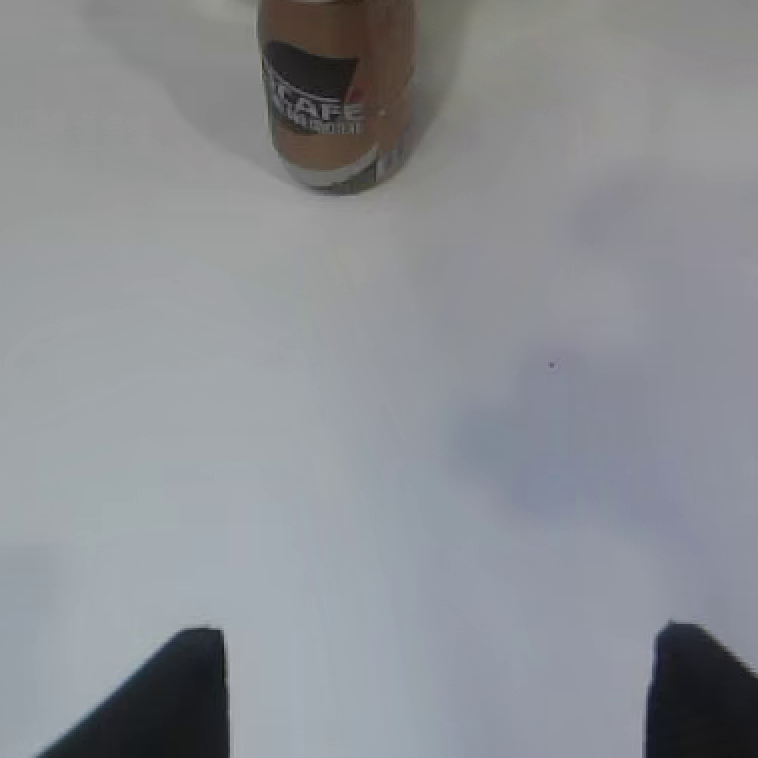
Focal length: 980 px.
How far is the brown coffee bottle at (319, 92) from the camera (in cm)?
35.9
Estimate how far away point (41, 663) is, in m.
0.354
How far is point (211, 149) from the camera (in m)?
0.417
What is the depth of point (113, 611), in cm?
36.1
